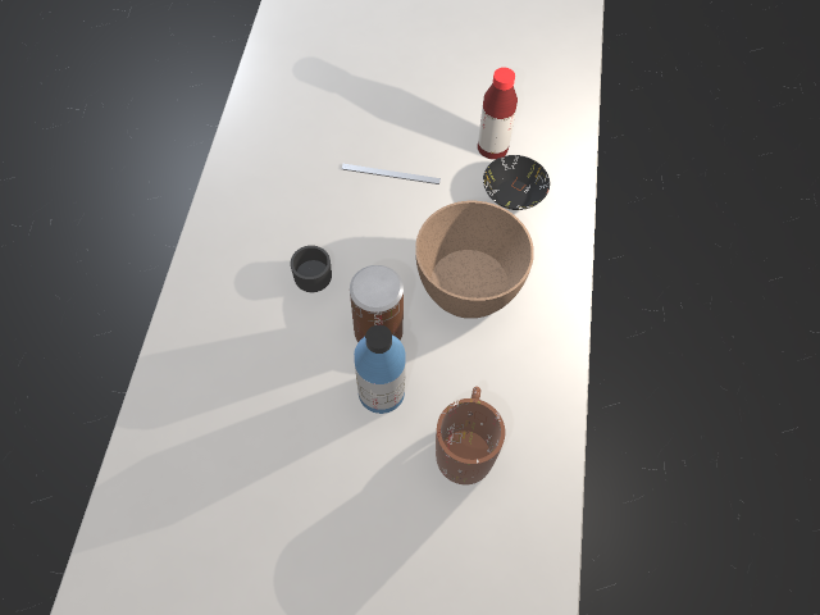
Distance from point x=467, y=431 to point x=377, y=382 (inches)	5.8 in
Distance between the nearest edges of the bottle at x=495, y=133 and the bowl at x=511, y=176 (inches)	1.0 in
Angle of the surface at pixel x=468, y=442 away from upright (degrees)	90 deg
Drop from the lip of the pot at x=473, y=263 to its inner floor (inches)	3.4 in
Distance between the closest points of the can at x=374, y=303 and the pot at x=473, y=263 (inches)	1.4 in
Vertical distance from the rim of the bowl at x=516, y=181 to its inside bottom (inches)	1.2 in
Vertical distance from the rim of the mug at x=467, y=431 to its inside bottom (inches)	3.6 in
